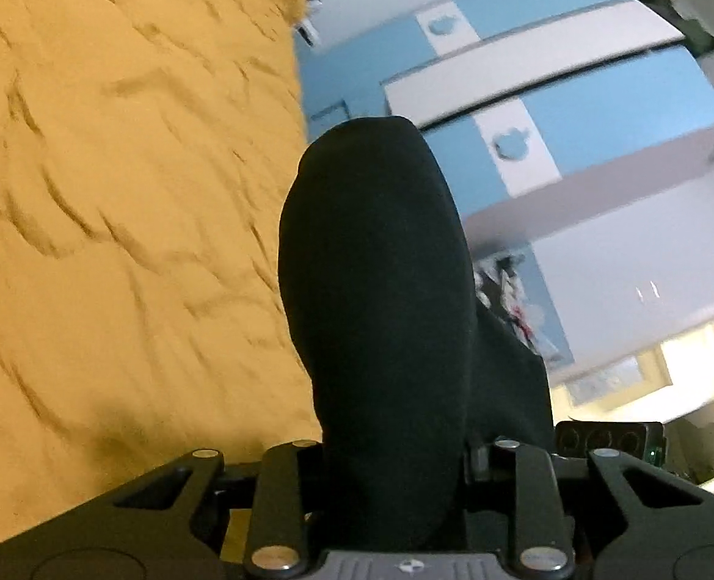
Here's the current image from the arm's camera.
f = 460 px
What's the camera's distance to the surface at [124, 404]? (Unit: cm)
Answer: 26.0 cm
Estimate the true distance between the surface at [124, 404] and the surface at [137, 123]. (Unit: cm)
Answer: 26.3 cm
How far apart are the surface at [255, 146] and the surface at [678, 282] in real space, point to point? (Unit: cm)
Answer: 186.9 cm
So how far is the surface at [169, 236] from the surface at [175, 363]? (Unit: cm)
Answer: 11.8 cm
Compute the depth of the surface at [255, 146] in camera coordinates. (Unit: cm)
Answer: 62.0 cm
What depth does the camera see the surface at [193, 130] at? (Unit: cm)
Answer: 46.6 cm
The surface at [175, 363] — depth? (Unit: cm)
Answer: 31.9 cm
